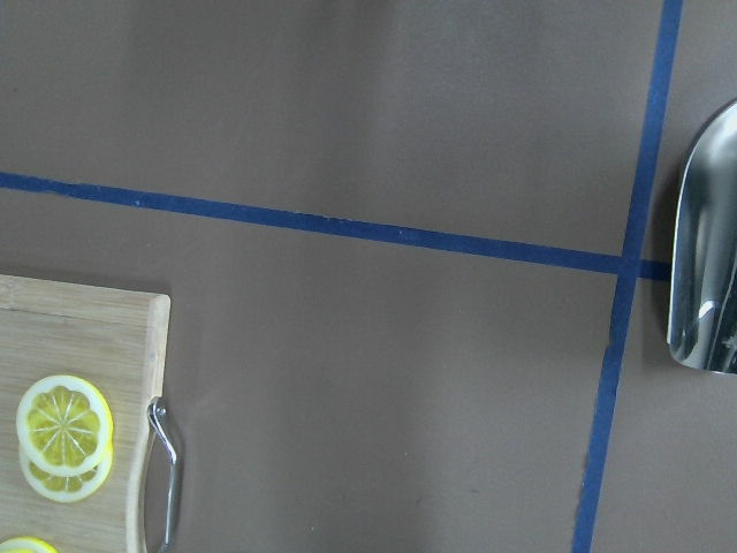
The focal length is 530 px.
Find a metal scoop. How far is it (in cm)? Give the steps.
Position in the image: (704, 254)
Edge pixels: (701, 127), (701, 369)
Span in the image = 369 - 127 = 242 px
Actual span: about 12.3 cm
Depth = focal length * actual span / span in the image = 530 * 12.3 / 242 = 26.9 cm
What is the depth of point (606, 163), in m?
0.285
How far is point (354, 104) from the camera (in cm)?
30.2
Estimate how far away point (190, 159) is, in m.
0.315
